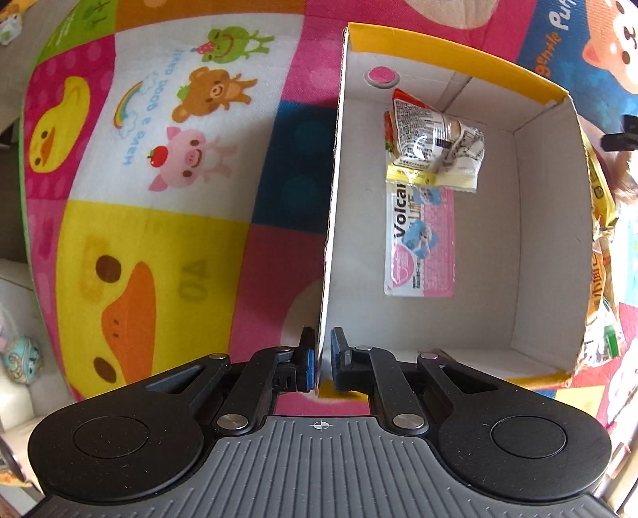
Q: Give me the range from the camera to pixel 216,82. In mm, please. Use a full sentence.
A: The estimated depth of pixel 216,82 from the camera is 199 mm.
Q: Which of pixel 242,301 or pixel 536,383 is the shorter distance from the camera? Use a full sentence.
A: Looking at pixel 242,301 and pixel 536,383, what sits nearer the lens is pixel 536,383.
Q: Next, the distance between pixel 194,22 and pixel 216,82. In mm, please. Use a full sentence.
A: Pixel 194,22 and pixel 216,82 sit about 80 mm from each other.
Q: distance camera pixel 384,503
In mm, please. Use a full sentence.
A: Measured from the camera, pixel 384,503 is 37 mm away.
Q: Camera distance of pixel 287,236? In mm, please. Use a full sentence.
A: Pixel 287,236 has a depth from the camera of 197 mm.
